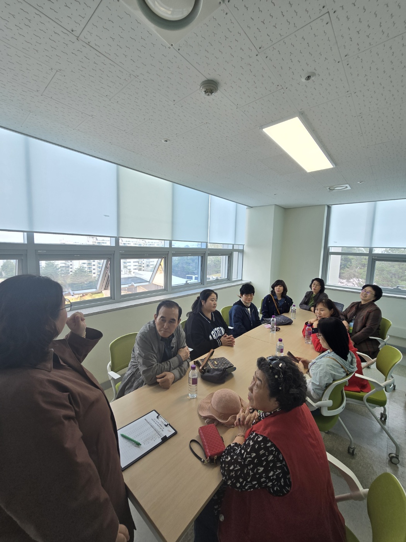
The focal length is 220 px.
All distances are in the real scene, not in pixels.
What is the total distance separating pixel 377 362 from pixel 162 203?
12.1ft

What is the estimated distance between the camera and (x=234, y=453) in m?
1.02

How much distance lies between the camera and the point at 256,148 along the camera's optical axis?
2.45 m

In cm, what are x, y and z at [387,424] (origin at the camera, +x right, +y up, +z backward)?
(204, -169, -239)

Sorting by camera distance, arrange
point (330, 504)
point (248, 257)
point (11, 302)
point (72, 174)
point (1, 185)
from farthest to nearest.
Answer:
point (248, 257) > point (72, 174) > point (1, 185) > point (330, 504) > point (11, 302)

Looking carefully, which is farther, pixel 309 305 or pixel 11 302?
pixel 309 305

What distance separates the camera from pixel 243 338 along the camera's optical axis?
2.76 meters

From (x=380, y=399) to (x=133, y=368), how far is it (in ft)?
7.33

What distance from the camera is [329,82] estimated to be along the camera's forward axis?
149 centimetres

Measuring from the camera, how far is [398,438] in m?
2.20

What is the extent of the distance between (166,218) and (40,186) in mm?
1824

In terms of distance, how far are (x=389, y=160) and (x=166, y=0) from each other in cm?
299

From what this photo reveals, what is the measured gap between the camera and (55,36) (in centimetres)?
120

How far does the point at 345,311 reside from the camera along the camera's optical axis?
12.3ft

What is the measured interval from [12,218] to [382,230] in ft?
20.8

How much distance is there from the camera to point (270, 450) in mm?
928

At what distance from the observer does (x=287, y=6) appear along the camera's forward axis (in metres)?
1.04

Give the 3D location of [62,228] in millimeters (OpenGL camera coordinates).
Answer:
(-1717, 521, -2631)

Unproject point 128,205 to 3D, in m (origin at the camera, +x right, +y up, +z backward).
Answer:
(-1.13, 0.99, -3.27)

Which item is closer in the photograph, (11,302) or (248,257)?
(11,302)

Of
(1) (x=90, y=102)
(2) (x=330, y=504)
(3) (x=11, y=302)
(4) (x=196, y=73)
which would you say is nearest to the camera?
(3) (x=11, y=302)

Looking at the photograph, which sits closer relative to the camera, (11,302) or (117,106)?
(11,302)

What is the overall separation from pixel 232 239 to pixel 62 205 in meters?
3.78
